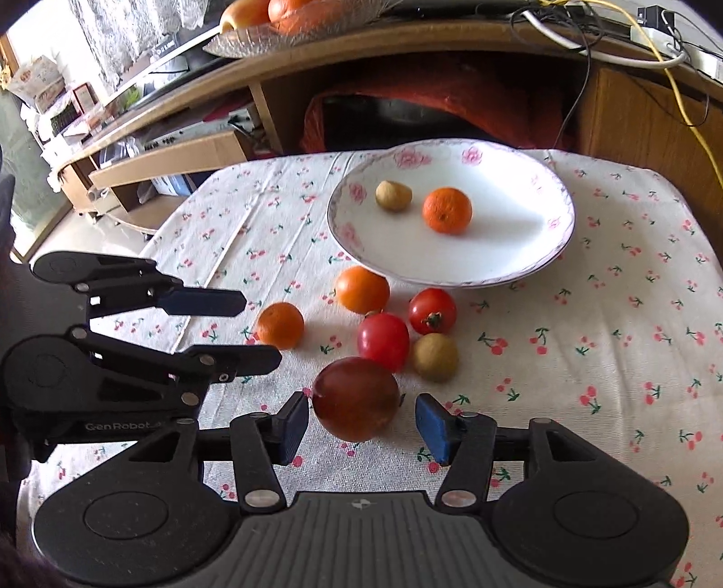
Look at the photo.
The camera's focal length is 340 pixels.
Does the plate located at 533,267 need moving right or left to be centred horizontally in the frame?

left

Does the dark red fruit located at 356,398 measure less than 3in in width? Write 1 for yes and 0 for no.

1

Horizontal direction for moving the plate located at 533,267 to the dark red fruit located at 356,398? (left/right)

left

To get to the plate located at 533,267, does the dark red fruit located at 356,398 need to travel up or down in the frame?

up

